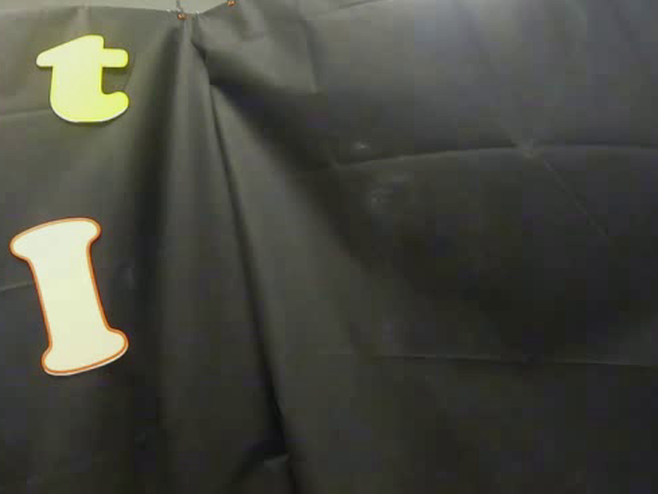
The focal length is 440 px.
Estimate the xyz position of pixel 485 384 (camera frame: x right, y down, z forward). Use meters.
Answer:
(0.240, 0.214, 0.580)

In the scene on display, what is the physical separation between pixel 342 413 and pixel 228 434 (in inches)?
8.91

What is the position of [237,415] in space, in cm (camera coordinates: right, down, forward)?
(-16.3, 34.7, 71.5)

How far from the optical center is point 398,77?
63.6 cm

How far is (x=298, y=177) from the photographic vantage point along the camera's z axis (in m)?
0.730

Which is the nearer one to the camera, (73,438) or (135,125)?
(73,438)

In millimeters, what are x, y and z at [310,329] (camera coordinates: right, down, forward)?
(-30, 152, 693)

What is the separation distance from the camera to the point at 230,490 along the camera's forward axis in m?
0.693

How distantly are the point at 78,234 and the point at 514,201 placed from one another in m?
0.694

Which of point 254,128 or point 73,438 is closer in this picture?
point 73,438

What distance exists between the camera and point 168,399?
0.698 metres

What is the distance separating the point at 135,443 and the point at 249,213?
0.517 metres

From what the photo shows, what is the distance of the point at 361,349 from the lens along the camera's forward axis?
669 mm

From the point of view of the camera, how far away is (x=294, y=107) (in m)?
0.722

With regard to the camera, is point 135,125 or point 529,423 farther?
point 135,125

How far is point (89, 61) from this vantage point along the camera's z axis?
28.92 inches

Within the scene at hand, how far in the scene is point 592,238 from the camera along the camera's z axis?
51.9cm

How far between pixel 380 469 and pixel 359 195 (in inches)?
20.23

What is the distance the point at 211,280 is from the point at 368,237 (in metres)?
0.297

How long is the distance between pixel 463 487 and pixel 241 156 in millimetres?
761

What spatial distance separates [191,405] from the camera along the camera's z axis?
2.297 feet
